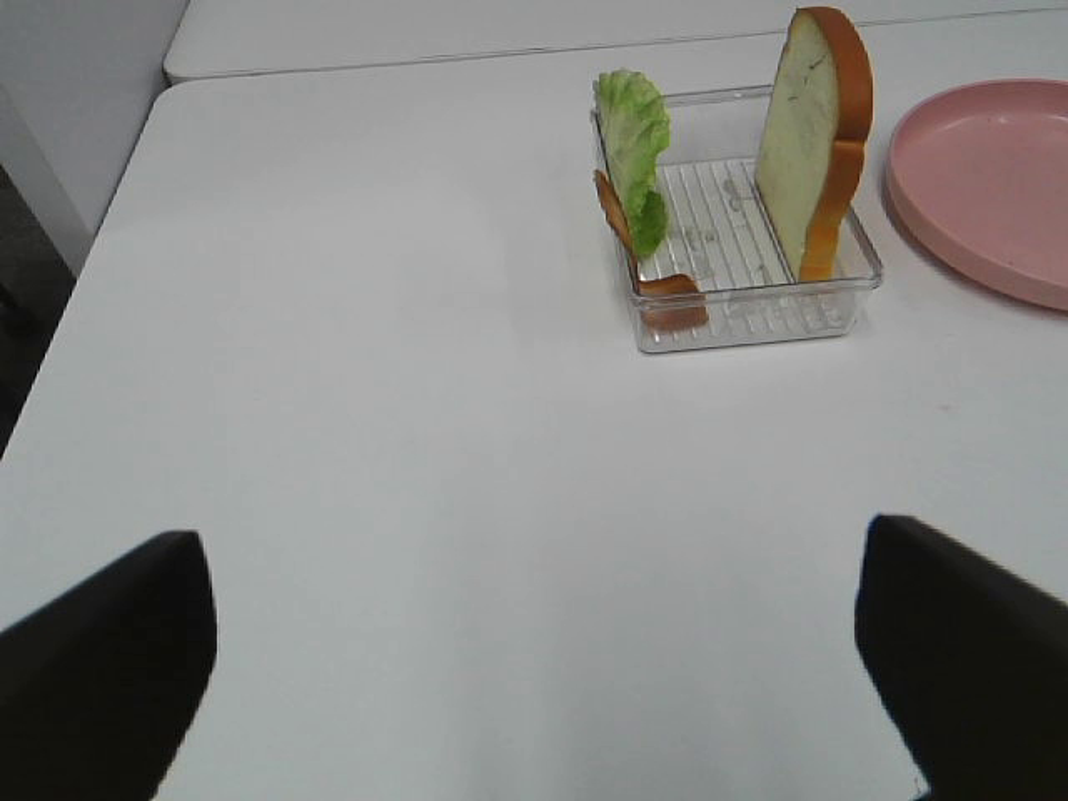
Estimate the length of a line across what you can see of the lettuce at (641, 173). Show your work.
Actual span ≈ 10.9 cm
Edges: (627, 71), (652, 252)
Span in the image = √((652 − 627)² + (252 − 71)²) = 183 px
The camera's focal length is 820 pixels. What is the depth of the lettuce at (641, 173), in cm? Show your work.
Distance = focal length × actual span / span in the image = 820 × 10.9 / 183 = 48.8 cm
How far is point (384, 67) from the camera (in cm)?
68.3
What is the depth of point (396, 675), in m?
0.356
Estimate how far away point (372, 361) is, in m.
0.474
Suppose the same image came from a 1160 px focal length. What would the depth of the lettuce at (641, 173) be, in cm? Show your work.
Distance = focal length × actual span / span in the image = 1160 × 10.9 / 183 = 69.1 cm
